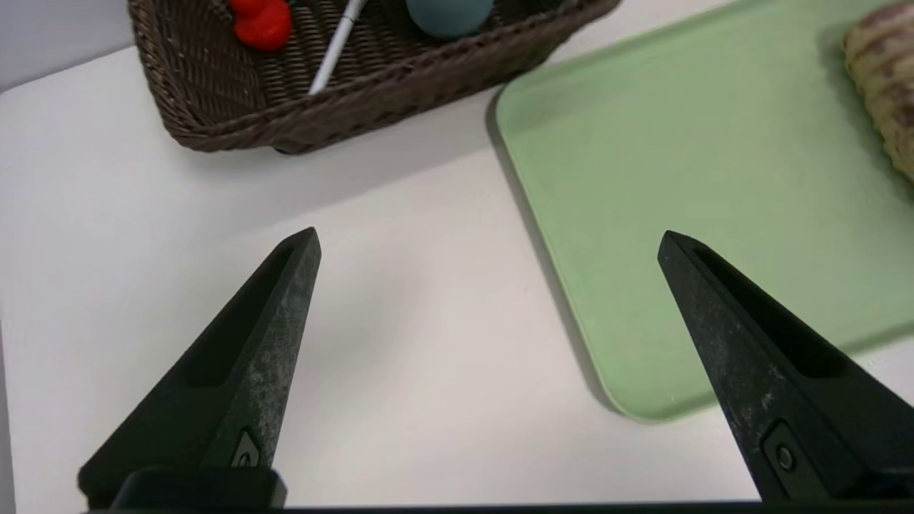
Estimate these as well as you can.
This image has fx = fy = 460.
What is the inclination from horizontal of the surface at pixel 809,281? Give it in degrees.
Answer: ~0°
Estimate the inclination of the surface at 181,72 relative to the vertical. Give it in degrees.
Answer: ~13°
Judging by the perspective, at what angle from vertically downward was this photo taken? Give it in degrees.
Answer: ~15°
